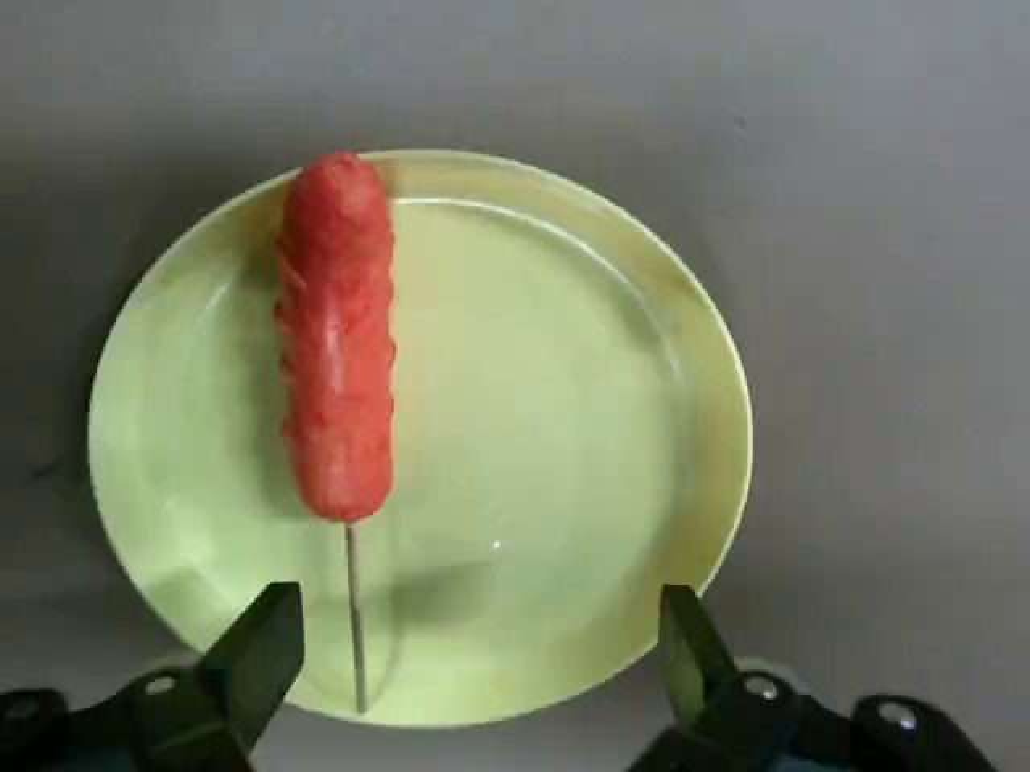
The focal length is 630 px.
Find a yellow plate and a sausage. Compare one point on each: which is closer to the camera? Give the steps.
Yellow plate: pixel (531, 483), depth ~ 19.6 cm
Sausage: pixel (338, 336), depth ~ 13.6 cm
Compare the depths: 13.6 < 19.6
Answer: sausage
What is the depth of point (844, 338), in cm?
18.9
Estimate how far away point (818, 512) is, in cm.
21.3
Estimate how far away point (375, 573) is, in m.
0.202
